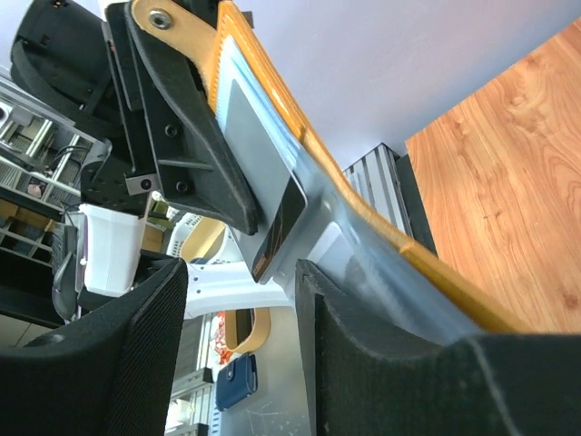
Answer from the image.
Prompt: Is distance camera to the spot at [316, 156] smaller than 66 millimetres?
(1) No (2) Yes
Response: (1) No

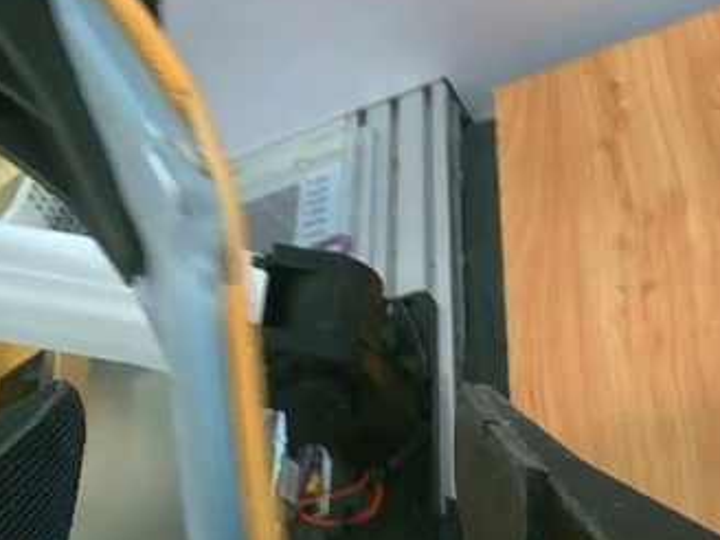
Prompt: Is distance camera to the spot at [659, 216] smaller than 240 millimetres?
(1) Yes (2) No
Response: (2) No

